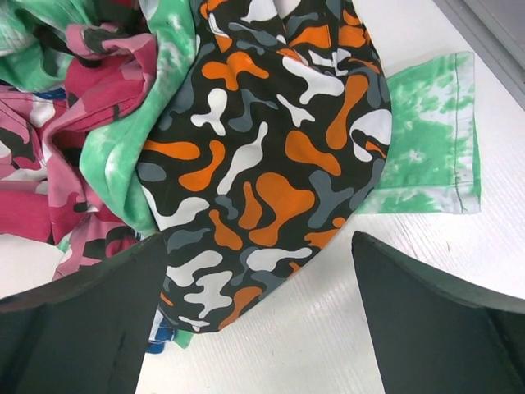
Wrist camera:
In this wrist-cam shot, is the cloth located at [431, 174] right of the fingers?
yep

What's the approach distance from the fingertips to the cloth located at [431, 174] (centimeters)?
11.9

